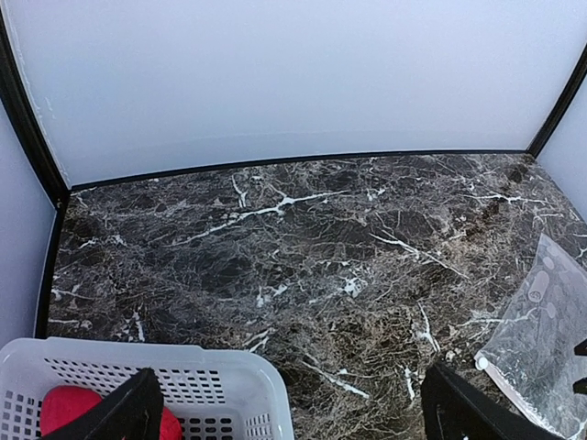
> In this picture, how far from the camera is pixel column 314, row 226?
It's roughly 445 mm from the lens.
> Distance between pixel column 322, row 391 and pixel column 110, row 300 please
Approximately 272 mm.
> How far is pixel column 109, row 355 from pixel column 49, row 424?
Around 99 mm, point to point.
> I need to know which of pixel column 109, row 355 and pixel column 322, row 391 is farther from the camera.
Pixel column 322, row 391 is deeper.
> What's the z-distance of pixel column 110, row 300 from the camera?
Somewhere near 339 mm.
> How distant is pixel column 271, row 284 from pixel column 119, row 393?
Roughly 312 mm.
